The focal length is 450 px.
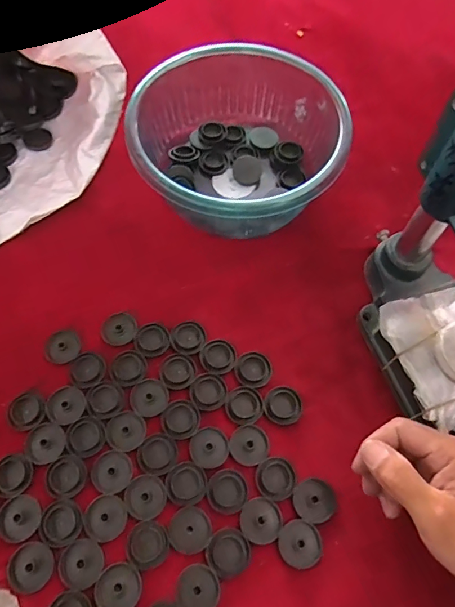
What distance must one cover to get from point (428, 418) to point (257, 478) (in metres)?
0.148

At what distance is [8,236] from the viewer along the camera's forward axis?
1.525 feet

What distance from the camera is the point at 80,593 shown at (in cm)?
32.8

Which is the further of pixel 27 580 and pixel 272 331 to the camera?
pixel 272 331

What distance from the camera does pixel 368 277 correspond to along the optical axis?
0.449 m

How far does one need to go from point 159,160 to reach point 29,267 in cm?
18.1

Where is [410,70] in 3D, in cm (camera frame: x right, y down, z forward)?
(24.3, -30.9, 59.2)

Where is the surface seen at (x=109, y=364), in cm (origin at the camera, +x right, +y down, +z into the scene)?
(-10.7, 5.6, 40.6)

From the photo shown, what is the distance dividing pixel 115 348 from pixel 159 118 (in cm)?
25.2

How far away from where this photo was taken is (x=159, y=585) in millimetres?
334

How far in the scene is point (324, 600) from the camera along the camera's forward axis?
333mm

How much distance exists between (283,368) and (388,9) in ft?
1.910

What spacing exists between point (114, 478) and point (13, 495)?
80 mm

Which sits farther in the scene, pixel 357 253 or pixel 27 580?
pixel 357 253

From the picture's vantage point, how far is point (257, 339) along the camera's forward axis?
1.398ft

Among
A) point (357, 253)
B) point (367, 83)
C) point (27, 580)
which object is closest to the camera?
point (27, 580)

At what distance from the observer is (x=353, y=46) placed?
2.075 ft

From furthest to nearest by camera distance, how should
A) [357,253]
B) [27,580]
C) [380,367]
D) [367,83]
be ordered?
[367,83] > [357,253] > [380,367] > [27,580]

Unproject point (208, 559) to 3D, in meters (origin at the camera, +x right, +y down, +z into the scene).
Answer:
(-0.015, 0.196, 0.341)

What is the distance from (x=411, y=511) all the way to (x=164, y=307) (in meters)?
0.275

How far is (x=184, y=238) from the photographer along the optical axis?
0.476 m

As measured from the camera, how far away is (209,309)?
444 millimetres

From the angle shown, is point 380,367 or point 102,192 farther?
point 102,192
